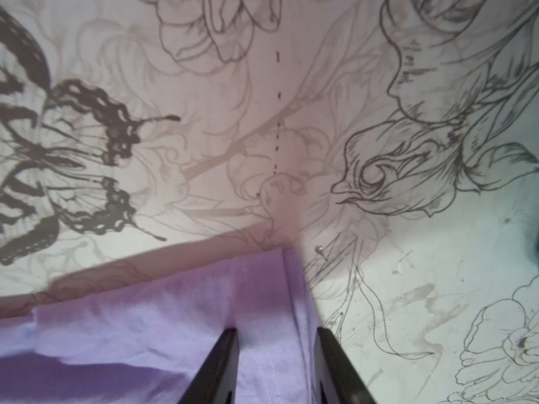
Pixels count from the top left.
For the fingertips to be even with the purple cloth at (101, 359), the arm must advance 0.7 centimetres.
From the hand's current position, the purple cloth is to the left.
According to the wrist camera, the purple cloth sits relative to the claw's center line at 2.1 centimetres down.
